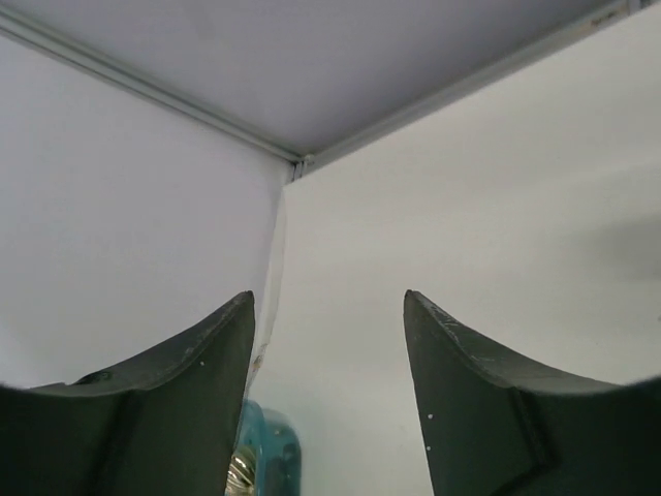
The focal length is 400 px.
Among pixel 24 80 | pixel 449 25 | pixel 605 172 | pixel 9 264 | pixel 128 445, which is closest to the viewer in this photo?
pixel 128 445

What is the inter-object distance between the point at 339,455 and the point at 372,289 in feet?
0.734

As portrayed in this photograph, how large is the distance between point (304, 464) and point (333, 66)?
60.3cm

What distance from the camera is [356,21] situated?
0.540 m

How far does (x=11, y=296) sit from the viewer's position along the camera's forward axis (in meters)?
0.584

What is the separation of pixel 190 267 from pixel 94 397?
2.417 ft

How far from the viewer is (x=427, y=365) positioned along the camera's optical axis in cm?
11.4

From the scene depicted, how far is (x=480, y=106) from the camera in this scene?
501 mm

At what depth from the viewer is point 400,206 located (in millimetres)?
569

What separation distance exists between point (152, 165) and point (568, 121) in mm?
655

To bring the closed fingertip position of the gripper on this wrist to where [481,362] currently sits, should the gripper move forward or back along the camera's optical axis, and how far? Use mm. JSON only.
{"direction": "back", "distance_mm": 68}

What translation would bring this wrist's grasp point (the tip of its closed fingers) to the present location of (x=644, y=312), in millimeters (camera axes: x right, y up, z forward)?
(246, -31, 164)

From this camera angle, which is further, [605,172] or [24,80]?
[24,80]

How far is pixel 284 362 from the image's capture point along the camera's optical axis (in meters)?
0.693

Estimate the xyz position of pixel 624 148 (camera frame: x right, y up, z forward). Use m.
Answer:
(0.260, 0.092, 0.357)

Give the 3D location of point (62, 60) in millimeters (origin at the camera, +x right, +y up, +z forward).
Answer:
(-453, 318, 665)

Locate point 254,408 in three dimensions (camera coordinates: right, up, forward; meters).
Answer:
(-0.116, -0.229, 0.585)

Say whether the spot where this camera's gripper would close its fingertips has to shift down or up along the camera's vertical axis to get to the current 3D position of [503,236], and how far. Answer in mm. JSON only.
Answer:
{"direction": "up", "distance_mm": 34}

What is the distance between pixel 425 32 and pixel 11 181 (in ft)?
2.104

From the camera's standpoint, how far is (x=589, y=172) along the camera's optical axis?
0.376 meters

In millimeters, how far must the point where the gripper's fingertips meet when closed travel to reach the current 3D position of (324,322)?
492

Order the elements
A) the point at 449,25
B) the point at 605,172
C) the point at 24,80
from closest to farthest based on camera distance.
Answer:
the point at 605,172 < the point at 449,25 < the point at 24,80

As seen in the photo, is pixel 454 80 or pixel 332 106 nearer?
pixel 454 80

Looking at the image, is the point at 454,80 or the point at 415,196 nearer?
the point at 415,196

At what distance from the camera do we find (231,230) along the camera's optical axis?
2.648 feet

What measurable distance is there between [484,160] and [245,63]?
0.419 meters

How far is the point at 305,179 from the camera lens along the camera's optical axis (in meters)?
0.805
